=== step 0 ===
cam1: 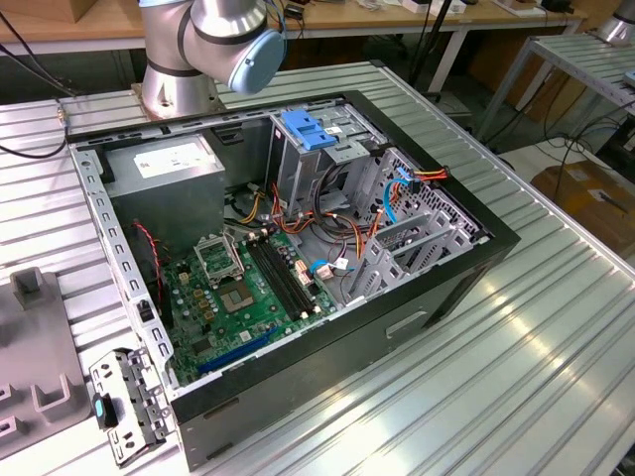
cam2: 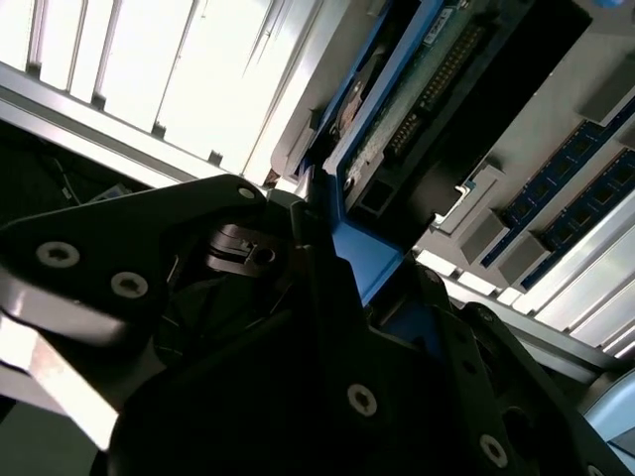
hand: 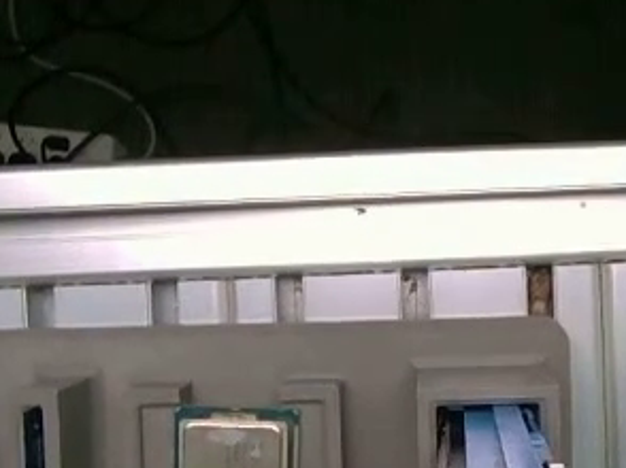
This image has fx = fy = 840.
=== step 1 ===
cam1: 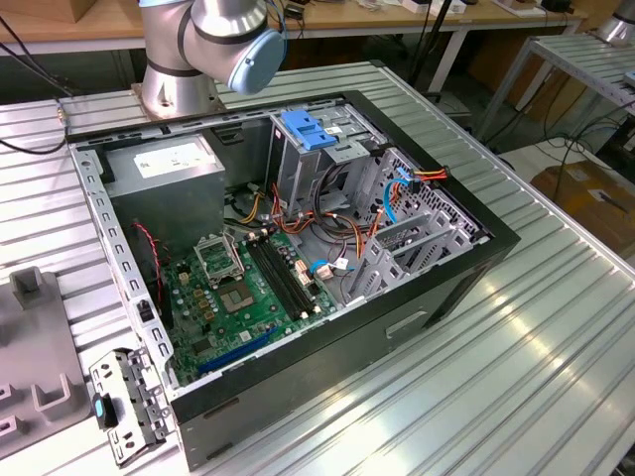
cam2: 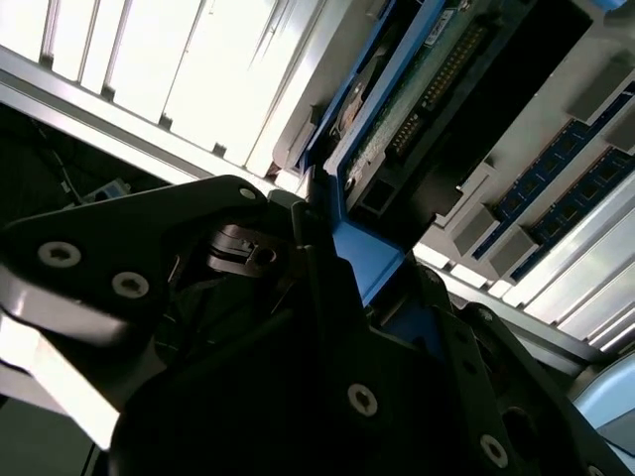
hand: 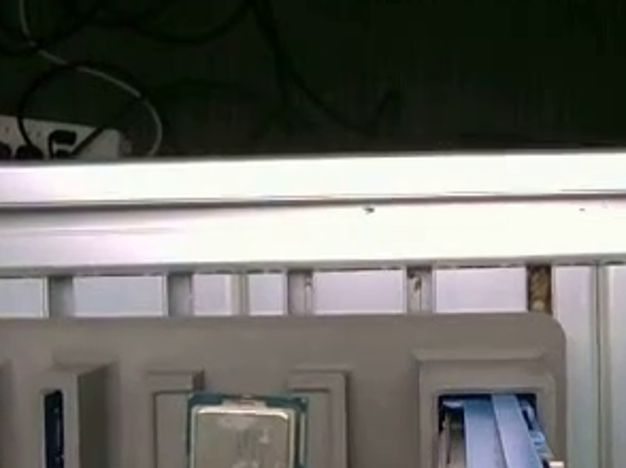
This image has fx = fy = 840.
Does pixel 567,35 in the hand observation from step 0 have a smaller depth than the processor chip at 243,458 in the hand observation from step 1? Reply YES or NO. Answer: NO
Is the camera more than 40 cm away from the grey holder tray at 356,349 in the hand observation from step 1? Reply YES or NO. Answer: NO
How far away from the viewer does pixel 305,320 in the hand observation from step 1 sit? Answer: about 27.7 cm
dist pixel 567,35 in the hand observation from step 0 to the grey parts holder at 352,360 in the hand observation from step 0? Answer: about 91.2 cm
